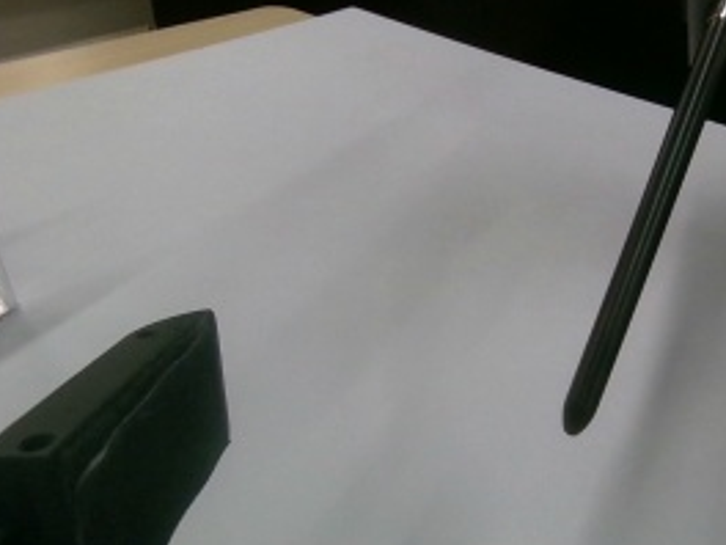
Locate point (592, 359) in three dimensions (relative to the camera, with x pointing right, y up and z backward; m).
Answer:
(0.052, -0.020, -0.130)

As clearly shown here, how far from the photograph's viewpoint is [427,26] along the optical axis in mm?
1155

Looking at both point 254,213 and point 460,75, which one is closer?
point 254,213

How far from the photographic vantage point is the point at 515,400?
228 mm

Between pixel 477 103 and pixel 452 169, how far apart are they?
0.384ft

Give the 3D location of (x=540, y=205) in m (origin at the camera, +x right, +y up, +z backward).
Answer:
(0.107, 0.041, -0.350)

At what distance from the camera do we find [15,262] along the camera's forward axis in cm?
27.1

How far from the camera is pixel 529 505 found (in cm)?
19.2

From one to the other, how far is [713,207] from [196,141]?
328 millimetres

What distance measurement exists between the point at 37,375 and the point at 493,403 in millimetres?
166

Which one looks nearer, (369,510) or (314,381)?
(369,510)

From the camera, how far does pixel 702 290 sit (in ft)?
0.962

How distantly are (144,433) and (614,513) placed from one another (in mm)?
174

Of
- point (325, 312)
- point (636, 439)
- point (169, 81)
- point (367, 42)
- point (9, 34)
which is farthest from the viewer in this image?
point (9, 34)

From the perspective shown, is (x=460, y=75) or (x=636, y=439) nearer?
(x=636, y=439)

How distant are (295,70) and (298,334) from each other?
29.5 cm

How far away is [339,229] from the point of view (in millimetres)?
312

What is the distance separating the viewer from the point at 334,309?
263mm

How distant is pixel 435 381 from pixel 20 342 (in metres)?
0.156

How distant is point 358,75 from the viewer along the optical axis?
48.2cm

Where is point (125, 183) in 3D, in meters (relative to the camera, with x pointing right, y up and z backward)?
(-0.123, 0.046, -0.329)

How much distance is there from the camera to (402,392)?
228 millimetres

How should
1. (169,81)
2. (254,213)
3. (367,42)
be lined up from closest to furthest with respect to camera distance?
(254,213)
(169,81)
(367,42)
